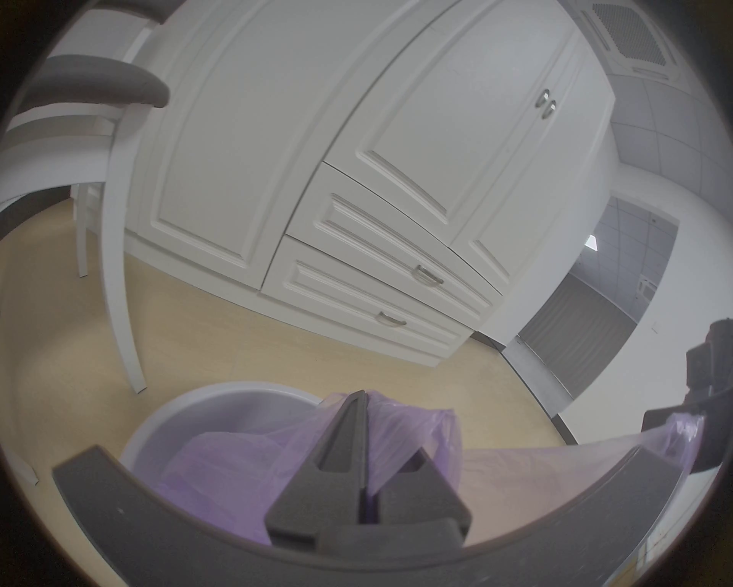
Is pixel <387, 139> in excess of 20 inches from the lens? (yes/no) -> no
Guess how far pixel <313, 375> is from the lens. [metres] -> 0.488 metres
